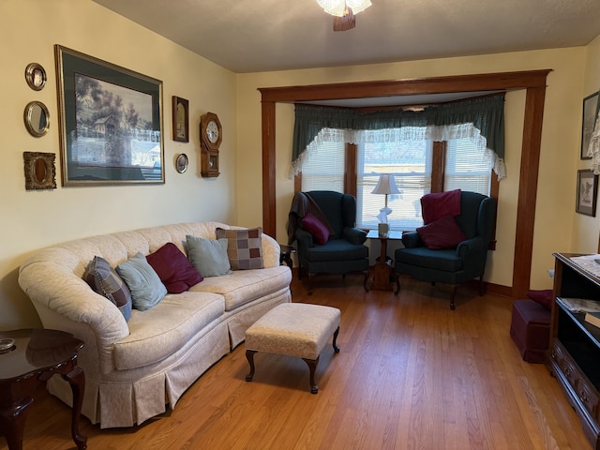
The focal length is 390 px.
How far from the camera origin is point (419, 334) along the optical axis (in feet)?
10.8

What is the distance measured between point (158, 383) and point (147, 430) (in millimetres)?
228

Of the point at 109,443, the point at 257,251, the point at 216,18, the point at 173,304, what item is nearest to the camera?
the point at 109,443

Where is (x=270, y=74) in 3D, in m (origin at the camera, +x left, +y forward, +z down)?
(0.34, 4.57, -1.75)

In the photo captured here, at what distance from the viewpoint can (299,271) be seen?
15.9 ft

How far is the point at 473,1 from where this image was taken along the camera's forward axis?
2.70 metres

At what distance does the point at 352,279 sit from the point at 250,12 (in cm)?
323

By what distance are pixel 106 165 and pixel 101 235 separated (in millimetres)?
525

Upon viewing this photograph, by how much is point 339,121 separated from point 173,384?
12.4 feet

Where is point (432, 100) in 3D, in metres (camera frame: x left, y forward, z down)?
(-1.57, 4.64, -1.47)

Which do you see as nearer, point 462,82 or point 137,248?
point 137,248

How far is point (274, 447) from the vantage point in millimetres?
1915

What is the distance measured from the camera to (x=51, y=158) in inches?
96.7

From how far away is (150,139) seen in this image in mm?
3324

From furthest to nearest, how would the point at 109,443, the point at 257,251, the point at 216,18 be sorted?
1. the point at 257,251
2. the point at 216,18
3. the point at 109,443

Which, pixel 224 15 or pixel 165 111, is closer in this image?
pixel 224 15

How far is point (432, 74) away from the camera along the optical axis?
4.07m

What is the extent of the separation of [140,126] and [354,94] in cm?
231

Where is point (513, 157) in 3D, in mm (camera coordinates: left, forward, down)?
(-2242, 4129, -714)

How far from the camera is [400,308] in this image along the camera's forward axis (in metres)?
3.91

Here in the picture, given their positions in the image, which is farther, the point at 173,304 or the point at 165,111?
the point at 165,111

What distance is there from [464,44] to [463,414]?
3.11 meters

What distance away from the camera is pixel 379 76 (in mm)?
4219
